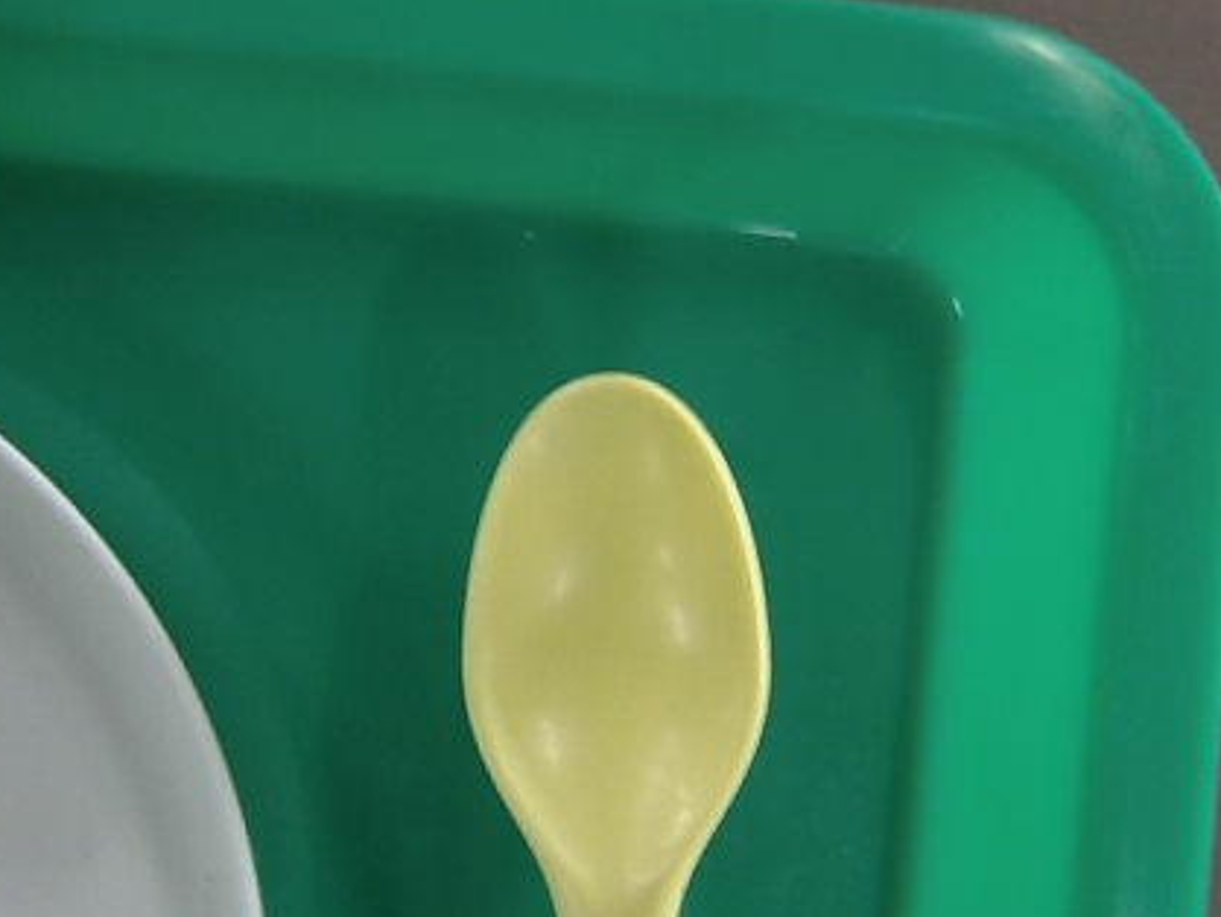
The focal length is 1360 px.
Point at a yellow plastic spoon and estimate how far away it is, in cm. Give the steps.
Location: (614, 664)
Edges: (468, 721), (766, 721)
Size in pixels = 766 − 468 = 298 px
Actual size ≈ 3.5 cm
Depth = focal length × actual size / size in pixels = 1360 × 3.5 / 298 = 16.0 cm
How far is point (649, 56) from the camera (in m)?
0.157
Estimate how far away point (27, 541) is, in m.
0.169
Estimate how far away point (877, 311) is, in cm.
18.9
